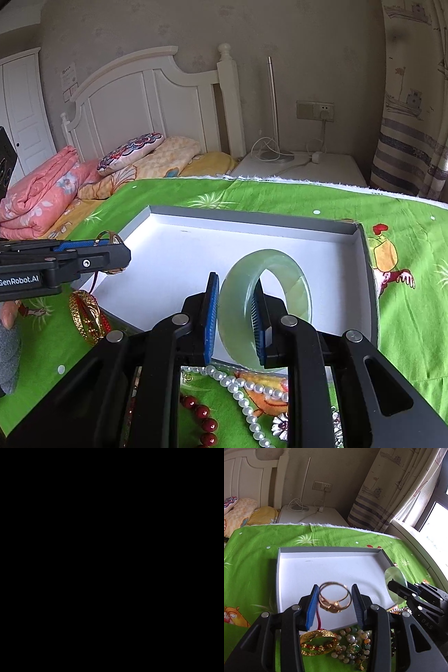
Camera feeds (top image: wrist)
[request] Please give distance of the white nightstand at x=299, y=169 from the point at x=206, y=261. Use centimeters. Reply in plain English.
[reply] As the crow flies, the white nightstand at x=299, y=169 to the point at x=206, y=261 is 65.2 centimeters.
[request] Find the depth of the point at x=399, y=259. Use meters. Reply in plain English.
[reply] The distance between the lens and the point at x=399, y=259 is 0.184 meters.
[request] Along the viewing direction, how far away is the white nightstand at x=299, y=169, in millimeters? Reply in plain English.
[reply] Seen from the camera, the white nightstand at x=299, y=169 lies at a depth of 753 millimeters.
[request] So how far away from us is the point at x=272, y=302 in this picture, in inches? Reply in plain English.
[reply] The distance from the camera to the point at x=272, y=302 is 3.7 inches.
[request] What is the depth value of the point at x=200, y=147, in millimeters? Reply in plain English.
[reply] From the lens, the point at x=200, y=147 is about 1048 millimeters away.
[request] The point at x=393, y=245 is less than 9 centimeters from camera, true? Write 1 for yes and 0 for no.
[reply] 0
